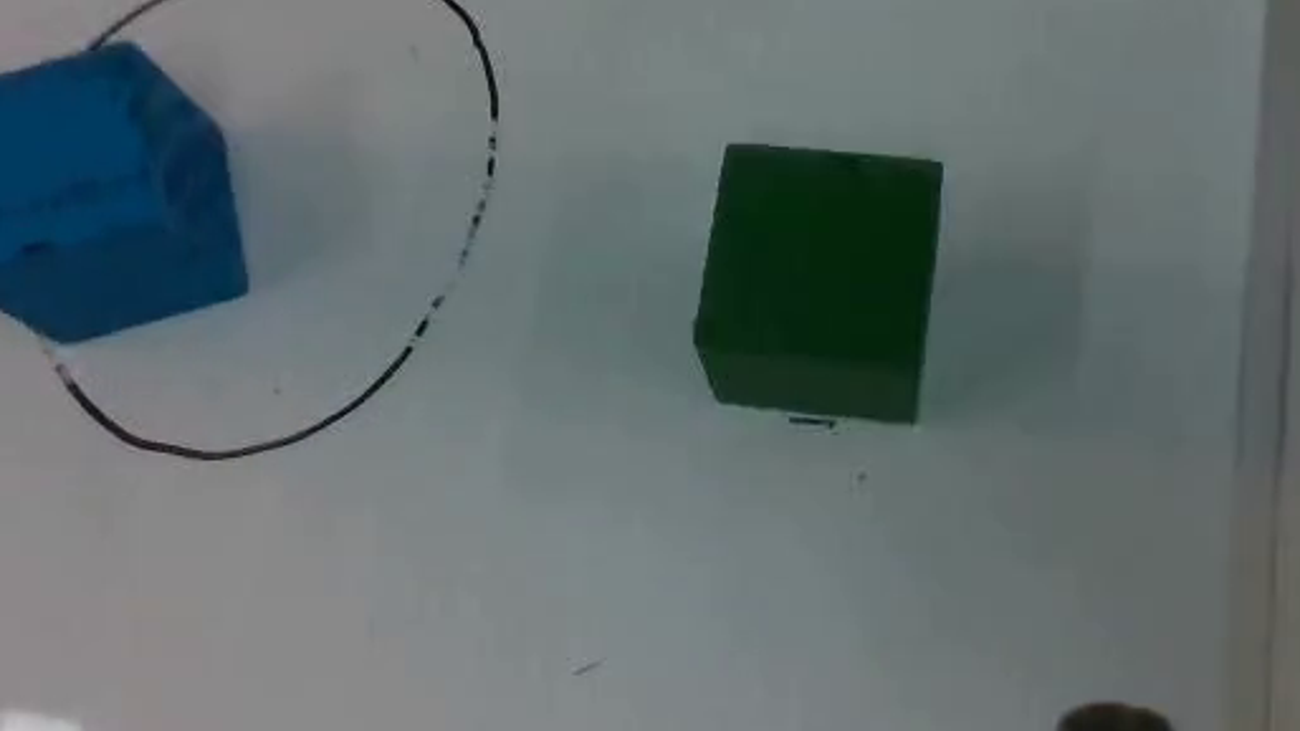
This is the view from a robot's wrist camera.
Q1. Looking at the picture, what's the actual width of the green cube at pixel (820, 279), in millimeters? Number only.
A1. 48

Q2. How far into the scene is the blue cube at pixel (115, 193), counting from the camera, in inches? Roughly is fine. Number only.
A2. 14

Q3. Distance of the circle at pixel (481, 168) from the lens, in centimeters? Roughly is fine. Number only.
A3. 40

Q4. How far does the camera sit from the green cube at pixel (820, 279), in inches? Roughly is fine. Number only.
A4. 13

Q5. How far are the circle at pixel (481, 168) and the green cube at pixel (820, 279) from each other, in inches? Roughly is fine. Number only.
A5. 5

